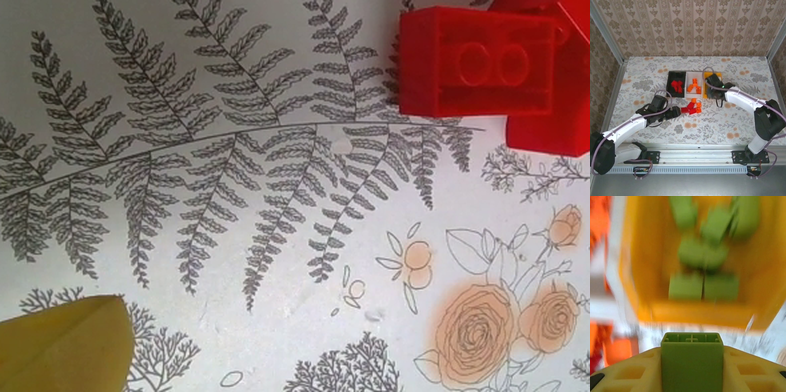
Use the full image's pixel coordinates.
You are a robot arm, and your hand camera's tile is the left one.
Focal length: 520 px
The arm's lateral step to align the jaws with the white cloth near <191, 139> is 4.6cm to the left.
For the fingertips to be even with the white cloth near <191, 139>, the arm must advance 5.5cm.
